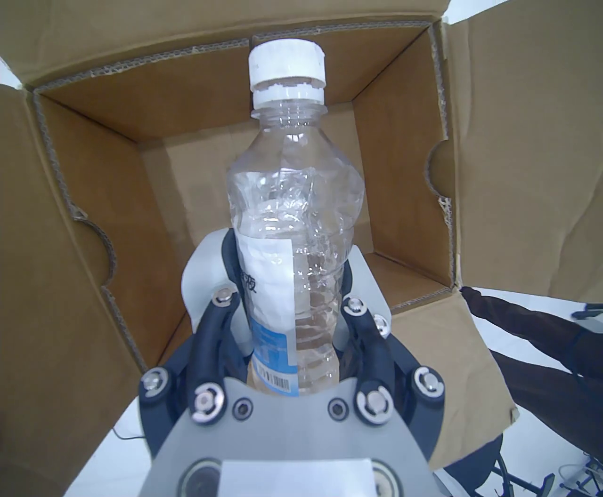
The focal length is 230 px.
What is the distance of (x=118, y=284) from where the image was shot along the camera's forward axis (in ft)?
0.625

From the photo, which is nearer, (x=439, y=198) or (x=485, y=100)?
(x=485, y=100)

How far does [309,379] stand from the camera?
0.389 ft

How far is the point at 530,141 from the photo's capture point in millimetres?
150

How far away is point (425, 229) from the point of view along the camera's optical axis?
0.248 m

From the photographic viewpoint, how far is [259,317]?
109mm

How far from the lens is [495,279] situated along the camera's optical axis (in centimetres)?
20.1

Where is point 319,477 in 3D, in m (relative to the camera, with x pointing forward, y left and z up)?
(0.047, -0.006, -0.050)

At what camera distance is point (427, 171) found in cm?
22.3

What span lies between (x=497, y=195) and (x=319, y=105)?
184 millimetres

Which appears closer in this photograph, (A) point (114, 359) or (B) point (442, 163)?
(A) point (114, 359)

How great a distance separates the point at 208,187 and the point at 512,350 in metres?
1.833

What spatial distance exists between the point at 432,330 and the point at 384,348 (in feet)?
0.599

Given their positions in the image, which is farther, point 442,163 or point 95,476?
point 95,476

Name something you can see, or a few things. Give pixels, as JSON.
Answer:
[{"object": "water bottle", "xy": [301, 198]}]

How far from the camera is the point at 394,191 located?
28.0 cm

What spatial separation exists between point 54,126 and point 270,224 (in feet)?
0.649

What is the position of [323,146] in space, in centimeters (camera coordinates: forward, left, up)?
(9.3, -1.3, 4.3)
